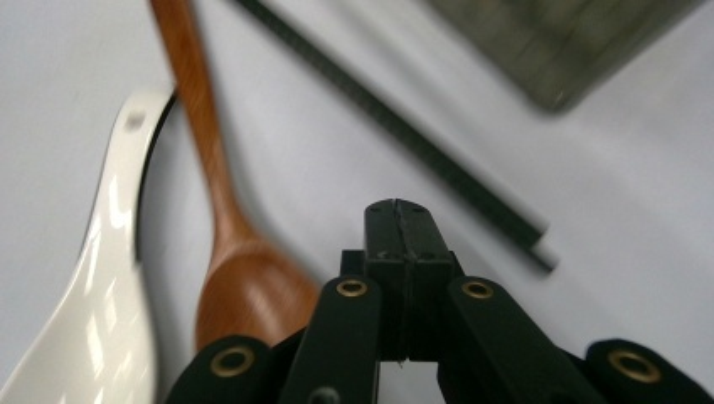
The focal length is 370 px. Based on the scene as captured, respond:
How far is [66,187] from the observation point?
0.422 ft

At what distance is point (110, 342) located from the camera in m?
0.103

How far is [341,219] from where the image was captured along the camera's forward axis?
0.419ft

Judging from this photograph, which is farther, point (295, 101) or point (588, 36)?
point (295, 101)

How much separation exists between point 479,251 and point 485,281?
0.059 metres

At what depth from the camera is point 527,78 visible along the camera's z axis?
0.135m

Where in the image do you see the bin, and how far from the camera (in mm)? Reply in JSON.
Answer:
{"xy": [559, 42], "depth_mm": 115}

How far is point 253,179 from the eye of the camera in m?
0.131

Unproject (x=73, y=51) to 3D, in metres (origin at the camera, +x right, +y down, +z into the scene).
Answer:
(-0.112, -0.060, 0.144)

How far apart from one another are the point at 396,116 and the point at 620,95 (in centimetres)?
9.4

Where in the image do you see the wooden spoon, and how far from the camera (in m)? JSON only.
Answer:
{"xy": [226, 244], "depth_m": 0.118}

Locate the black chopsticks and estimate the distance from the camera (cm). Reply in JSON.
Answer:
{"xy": [396, 128], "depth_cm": 14.0}

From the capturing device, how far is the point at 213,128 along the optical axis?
128mm

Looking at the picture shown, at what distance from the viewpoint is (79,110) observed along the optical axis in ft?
0.449

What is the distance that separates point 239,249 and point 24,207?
0.262ft

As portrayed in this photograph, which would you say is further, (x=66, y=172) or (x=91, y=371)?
(x=66, y=172)

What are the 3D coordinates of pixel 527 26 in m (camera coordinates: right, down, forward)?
(0.057, -0.058, 0.120)

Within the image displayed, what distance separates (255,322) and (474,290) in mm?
57

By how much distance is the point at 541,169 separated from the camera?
0.455 ft

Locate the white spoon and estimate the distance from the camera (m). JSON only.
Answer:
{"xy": [93, 285], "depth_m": 0.107}

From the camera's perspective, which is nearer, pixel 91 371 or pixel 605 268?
pixel 91 371
